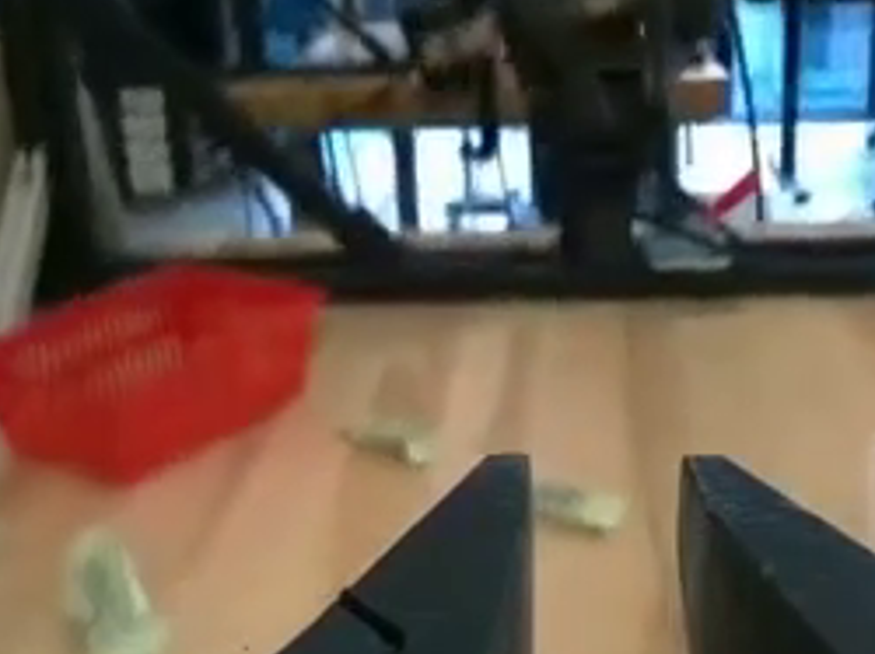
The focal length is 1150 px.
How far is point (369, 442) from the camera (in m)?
0.561
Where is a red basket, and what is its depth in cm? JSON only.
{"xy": [166, 386], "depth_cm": 52.1}
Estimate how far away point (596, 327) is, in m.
0.705
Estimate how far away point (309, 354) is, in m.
0.672
